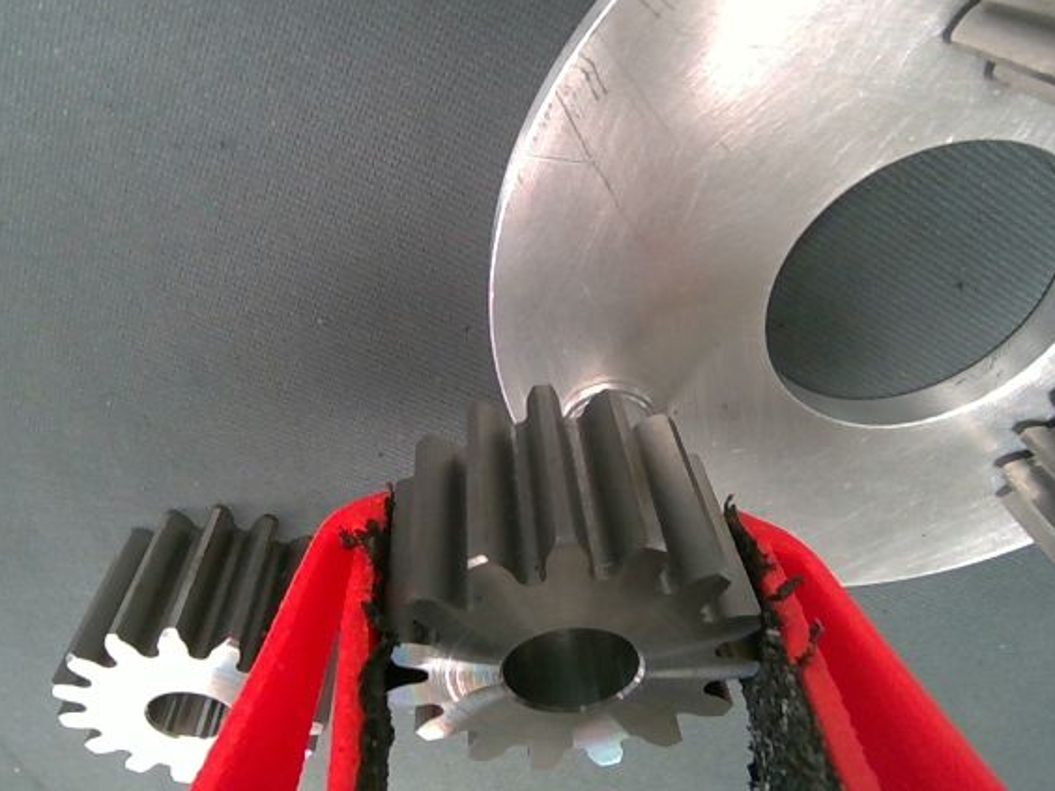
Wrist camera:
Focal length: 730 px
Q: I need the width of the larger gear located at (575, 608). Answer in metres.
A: Approximately 0.038 metres
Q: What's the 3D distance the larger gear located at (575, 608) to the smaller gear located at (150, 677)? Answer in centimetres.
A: Approximately 9.5 centimetres
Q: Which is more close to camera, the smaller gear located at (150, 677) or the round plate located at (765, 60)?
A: The round plate
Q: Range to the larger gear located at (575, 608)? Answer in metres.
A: Approximately 0.075 metres
